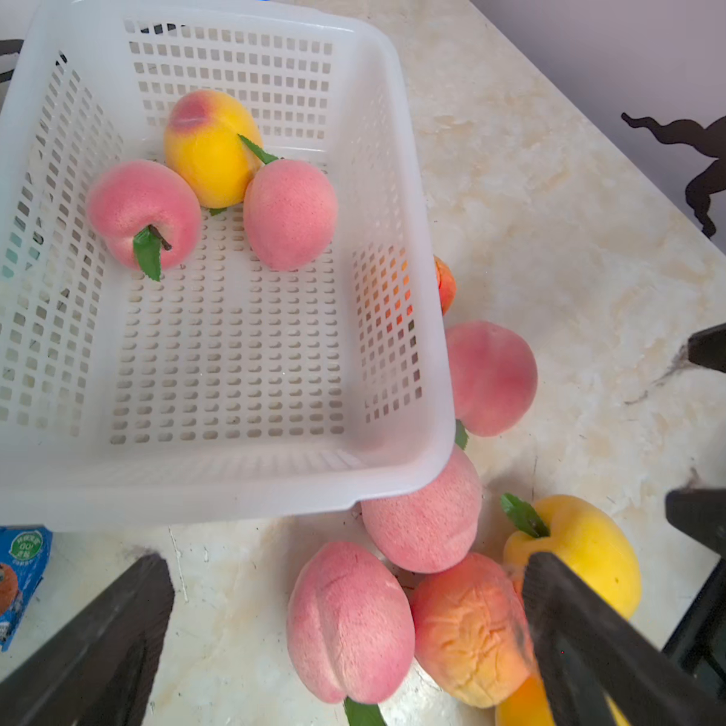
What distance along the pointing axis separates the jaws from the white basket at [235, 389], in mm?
~203 mm
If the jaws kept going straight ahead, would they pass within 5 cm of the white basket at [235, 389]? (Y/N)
N
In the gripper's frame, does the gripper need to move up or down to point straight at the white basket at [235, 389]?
down
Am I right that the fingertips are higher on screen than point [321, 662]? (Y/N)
Y
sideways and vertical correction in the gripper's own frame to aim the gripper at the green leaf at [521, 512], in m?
0.129 m right, 0.142 m down
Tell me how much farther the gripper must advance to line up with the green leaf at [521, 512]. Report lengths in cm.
~14.8 cm
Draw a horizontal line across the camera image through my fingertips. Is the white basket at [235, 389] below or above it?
above
